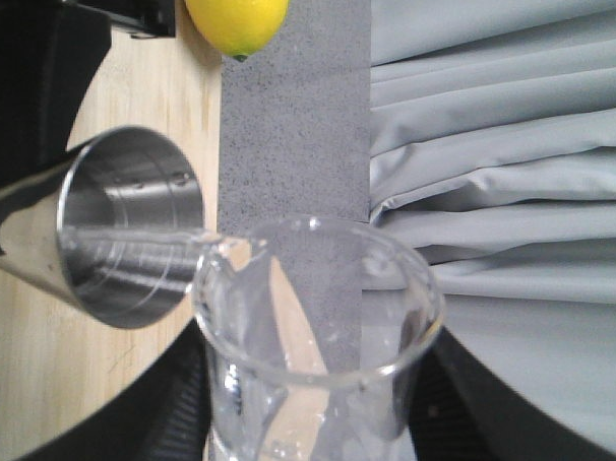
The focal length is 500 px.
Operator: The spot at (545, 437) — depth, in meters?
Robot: roughly 0.069 meters
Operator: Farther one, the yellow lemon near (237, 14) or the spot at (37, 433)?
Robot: the yellow lemon near (237, 14)
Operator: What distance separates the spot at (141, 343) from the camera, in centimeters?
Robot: roughly 27.5 centimeters
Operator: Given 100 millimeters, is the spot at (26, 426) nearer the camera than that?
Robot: no
